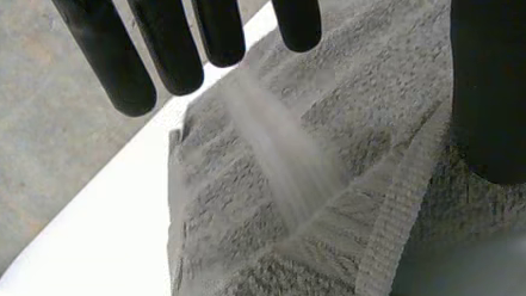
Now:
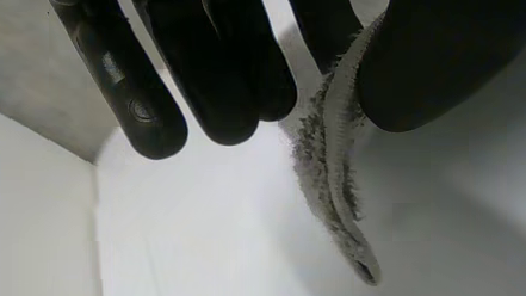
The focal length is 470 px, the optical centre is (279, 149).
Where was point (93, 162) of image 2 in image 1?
out of view
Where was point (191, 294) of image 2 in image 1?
out of view
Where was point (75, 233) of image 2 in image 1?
out of view
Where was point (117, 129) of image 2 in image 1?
[33, 238]
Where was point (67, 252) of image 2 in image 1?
out of view
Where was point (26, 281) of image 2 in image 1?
out of view
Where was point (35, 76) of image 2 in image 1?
out of view
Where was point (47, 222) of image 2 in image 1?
out of view
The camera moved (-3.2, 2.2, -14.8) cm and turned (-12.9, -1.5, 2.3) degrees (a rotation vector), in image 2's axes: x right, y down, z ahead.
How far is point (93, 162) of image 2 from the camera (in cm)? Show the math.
Match in image 1: out of view, so can't triangulate
Estimated depth ~ 76.2 cm
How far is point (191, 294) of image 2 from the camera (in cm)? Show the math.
Match in image 1: out of view, so can't triangulate
Estimated depth ~ 35.4 cm
